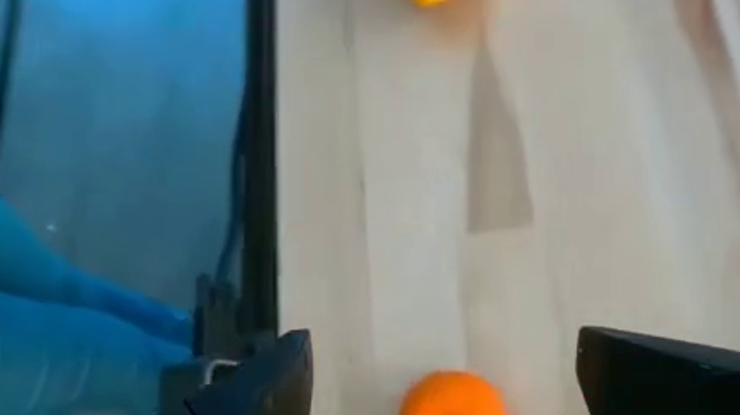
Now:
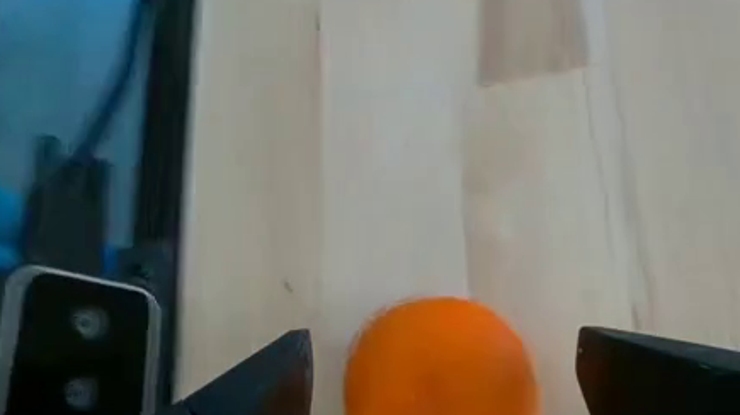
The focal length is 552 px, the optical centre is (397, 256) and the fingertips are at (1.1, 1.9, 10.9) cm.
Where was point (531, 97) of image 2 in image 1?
[501, 242]
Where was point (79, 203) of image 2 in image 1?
[221, 313]
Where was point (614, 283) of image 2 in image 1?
[553, 359]
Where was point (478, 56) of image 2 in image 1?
[468, 214]
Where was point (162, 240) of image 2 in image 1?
[267, 330]
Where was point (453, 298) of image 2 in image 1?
[457, 371]
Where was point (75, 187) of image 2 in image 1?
[218, 303]
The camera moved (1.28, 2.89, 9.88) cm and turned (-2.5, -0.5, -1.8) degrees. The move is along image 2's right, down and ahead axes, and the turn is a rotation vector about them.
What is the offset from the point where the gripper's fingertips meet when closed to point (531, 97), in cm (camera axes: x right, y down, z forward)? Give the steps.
Match in image 1: (501, 242)
Lens distortion: small
With the camera's turn undone = (501, 242) rotated by (2.5, 0.5, 1.8) degrees = (507, 221)
Shift in y = 221 - 97 = 124 px
Pixels from centre = 221 - 256 = -35 px
Depth = (focal length * move down - pixels from centre * move ahead) / shift = (552 * 2.89 - (-35) * 9.88) / 124 = (1595.28 - (-345.8)) / 124 = 1941.08 / 124 = 15.7 cm
Right of the camera = (x - centre x) * depth / focal length = (531 - 397) * 15.7 / 552 = 3.8 cm
Down from the camera = (y - centre y) * depth / focal length = (97 - 256) * 15.7 / 552 = -4.5 cm
From the fingertips = (right, down, depth) - fingertips = (3.8, -4.5, 15.7) - (1.1, 1.9, 10.9) = (2.7, -6.4, 4.8) cm
Would the fingertips close on that exact spot? no
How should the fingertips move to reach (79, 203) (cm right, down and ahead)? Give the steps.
Match in image 1: (221, 313)
Lens distortion: small
With the camera's turn undone = (221, 313) rotated by (2.5, 0.5, 1.8) degrees = (226, 283)
Shift in x = 226 - 79 = 147 px
Pixels from centre = 226 - 397 = -171 px
Depth = (focal length * move right - pixels from centre * move ahead) / shift = (552 * 1.28 - (-171) * 9.88) / 147 = (706.56 - (-1689.48)) / 147 = 2396.04 / 147 = 16.3 cm
Right of the camera = (x - centre x) * depth / focal length = (79 - 397) * 16.3 / 552 = -9.4 cm
Down from the camera = (y - centre y) * depth / focal length = (203 - 256) * 16.3 / 552 = -1.6 cm
From the fingertips = (right, down, depth) - fingertips = (-9.4, -1.6, 16.3) - (1.1, 1.9, 10.9) = (-10.5, -3.5, 5.4) cm
Would the fingertips close on that exact spot? no
